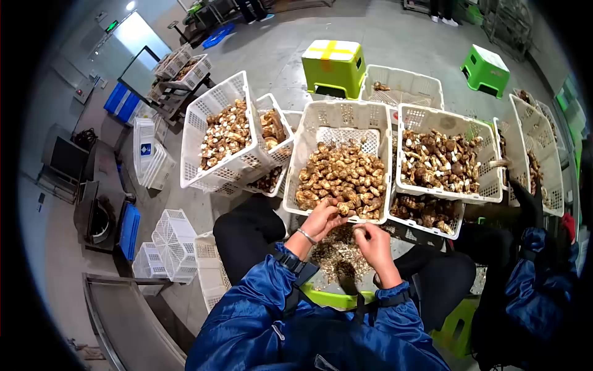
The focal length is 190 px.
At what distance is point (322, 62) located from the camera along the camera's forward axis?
97.6cm

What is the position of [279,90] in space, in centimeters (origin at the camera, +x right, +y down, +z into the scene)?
(-22.0, -73.7, 136.3)

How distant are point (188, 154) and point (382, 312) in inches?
34.60

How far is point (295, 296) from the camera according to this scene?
1.498 feet

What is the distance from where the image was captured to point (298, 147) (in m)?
0.74

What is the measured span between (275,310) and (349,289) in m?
0.58

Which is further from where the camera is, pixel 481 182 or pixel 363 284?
pixel 363 284

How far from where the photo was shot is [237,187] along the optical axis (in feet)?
2.98

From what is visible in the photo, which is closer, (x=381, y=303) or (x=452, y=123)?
(x=381, y=303)

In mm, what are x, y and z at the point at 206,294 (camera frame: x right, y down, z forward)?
(-558, 612, 805)

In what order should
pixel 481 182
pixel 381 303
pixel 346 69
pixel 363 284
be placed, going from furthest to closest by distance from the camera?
1. pixel 346 69
2. pixel 363 284
3. pixel 481 182
4. pixel 381 303

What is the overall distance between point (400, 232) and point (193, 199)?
1.38m

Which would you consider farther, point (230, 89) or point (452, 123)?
point (230, 89)

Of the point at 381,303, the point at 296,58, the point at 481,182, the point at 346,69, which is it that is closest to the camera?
the point at 381,303

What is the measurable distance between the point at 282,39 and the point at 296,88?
3.262 feet

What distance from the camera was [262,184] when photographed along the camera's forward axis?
36.46 inches

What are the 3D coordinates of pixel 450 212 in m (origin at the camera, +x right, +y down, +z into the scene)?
(0.626, 0.129, 0.644)

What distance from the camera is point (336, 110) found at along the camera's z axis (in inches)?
31.33

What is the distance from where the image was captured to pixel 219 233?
1.620 feet

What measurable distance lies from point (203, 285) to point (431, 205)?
119.8 cm

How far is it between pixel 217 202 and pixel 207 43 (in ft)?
13.05

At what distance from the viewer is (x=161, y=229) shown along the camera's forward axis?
1054 millimetres

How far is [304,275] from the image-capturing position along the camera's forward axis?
0.41 meters
